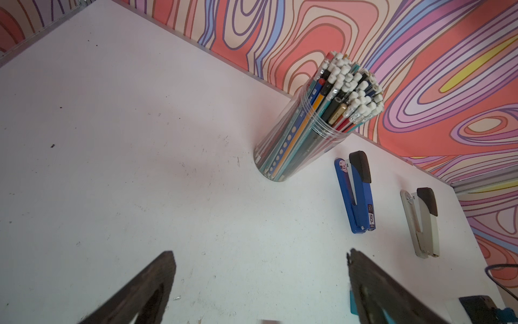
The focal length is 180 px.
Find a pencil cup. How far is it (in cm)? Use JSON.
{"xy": [301, 137], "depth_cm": 22.9}
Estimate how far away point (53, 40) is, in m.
0.251
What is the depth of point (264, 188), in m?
0.301
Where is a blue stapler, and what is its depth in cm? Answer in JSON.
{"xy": [353, 171], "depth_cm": 36.9}
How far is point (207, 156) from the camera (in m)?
0.281
